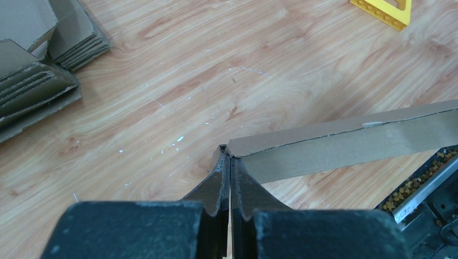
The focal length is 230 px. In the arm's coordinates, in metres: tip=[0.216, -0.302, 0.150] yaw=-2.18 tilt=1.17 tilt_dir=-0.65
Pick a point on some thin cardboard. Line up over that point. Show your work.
Thin cardboard: pixel (312, 148)
Going straight down, the gripper lands at: (218, 177)
Gap right in the image ≈ 0.052 m
Gap up in the image ≈ 0.007 m
Image right, in the arm's axes = (cos(yaw), sin(yaw)) = (cos(-2.18), sin(-2.18)) = (-0.572, -0.820)
Image up, in the arm's axes = (-sin(yaw), cos(yaw)) = (0.820, -0.572)
Move = gap right · image right + gap up · image up = 0.052 · (-0.572, -0.820) + 0.007 · (0.820, -0.572) = (-0.024, -0.047) m
Target = tip + move = (0.216, -0.302) + (-0.024, -0.047) = (0.192, -0.349) m
Length of the move = √((-0.024)² + (-0.047)²) = 0.053 m
Already lined up (within 0.02 m)? 0.053 ≥ 0.02, so no
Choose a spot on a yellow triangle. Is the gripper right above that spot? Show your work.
Yellow triangle: pixel (395, 16)
Going straight down, the gripper lands at: (218, 177)
Gap right in the image ≈ 0.265 m
Gap up in the image ≈ 0.249 m
Image right, in the arm's axes = (cos(yaw), sin(yaw)) = (cos(-2.18), sin(-2.18)) = (-0.572, -0.820)
Image up, in the arm's axes = (-sin(yaw), cos(yaw)) = (0.820, -0.572)
Move = gap right · image right + gap up · image up = 0.265 · (-0.572, -0.820) + 0.249 · (0.820, -0.572) = (0.053, -0.360) m
Target = tip + move = (0.216, -0.302) + (0.053, -0.360) = (0.269, -0.662) m
Length of the move = √(0.053² + (-0.360)²) = 0.364 m
Lined up (within 0.02 m)? 0.364 ≥ 0.02, so no
